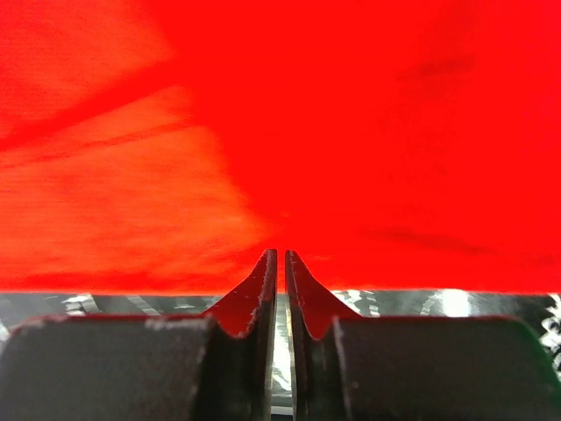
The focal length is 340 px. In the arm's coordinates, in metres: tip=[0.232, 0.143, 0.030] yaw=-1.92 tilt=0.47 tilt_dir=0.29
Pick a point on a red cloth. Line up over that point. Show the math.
Red cloth: pixel (374, 138)
Spot straight below the gripper: (295, 230)
Error right in the image ~ 0.033 m
Error up in the image ~ 0.048 m
Image right, in the arm's axes = (cos(yaw), sin(yaw)) = (cos(-1.92), sin(-1.92)) = (-0.342, -0.940)
Image up, in the arm's axes = (-sin(yaw), cos(yaw)) = (0.940, -0.342)
Move = error right * image right + error up * image up = 0.033 * (-0.342, -0.940) + 0.048 * (0.940, -0.342) = (0.034, -0.047) m
Goal = tip + move = (0.232, 0.143) + (0.034, -0.047) = (0.266, 0.096) m
Distance to move = sqrt(0.034**2 + (-0.047)**2) = 0.058 m
Lined up already (within 0.02 m)? 0.058 >= 0.02, so no
